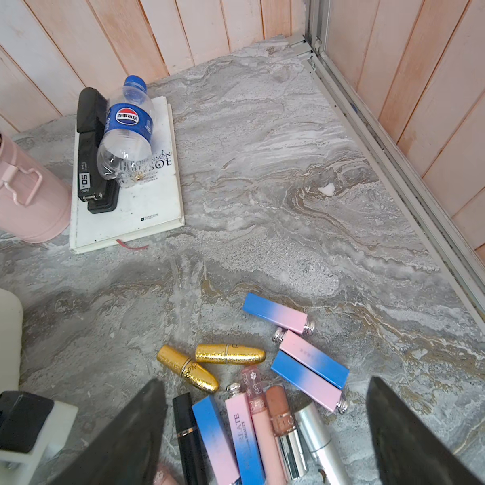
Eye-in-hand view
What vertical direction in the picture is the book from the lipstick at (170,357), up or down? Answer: up
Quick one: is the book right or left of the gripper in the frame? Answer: left
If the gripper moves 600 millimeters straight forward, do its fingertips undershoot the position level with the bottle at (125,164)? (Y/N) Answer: N
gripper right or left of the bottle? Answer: right
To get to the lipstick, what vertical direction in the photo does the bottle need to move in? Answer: down
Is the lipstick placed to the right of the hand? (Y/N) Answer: N
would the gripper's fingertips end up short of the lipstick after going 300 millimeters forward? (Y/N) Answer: N
